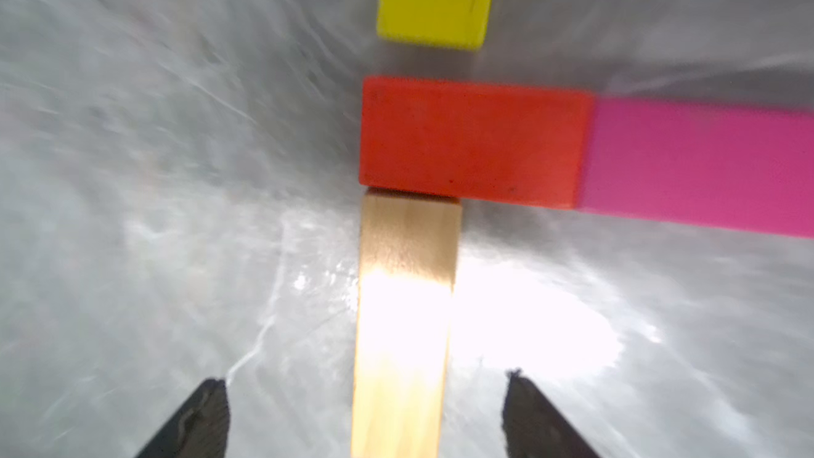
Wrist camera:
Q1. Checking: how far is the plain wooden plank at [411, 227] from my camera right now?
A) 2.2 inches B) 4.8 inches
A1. B

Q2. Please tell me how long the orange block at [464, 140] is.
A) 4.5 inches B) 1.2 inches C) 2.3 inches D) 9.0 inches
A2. C

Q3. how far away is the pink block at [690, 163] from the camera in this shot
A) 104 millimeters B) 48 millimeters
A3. A

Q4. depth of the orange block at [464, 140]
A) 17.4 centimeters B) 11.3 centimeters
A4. B

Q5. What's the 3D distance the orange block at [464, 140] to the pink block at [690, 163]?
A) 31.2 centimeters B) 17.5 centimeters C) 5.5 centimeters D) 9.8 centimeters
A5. C

